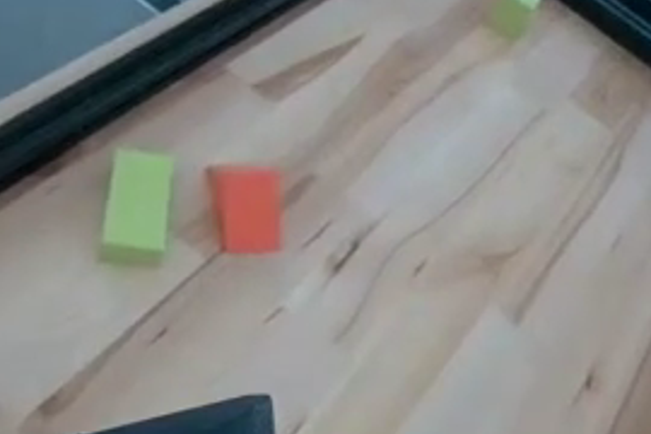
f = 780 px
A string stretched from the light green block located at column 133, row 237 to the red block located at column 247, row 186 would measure 2.7 in.
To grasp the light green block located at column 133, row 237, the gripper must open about 1.1 in.
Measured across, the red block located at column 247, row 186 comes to 1.3 in.
